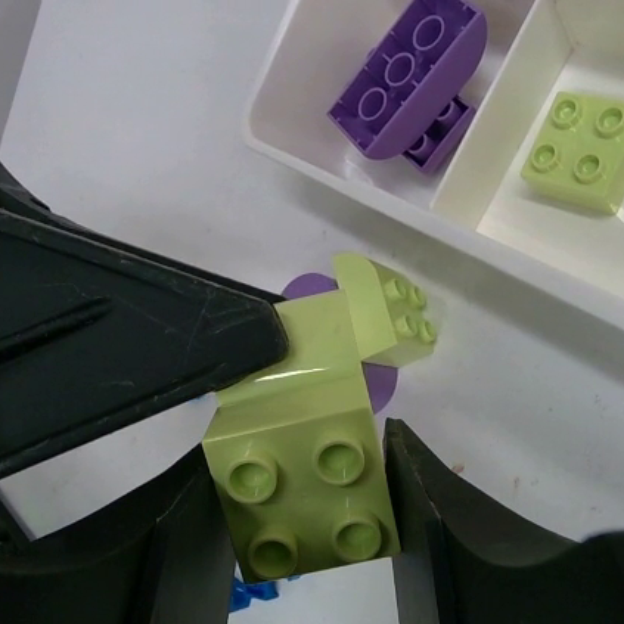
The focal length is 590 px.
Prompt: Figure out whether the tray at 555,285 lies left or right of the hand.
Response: right

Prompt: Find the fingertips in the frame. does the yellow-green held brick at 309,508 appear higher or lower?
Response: lower

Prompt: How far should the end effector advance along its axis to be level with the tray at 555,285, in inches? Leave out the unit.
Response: 1.4

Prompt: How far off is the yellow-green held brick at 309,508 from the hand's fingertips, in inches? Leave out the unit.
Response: 1.6

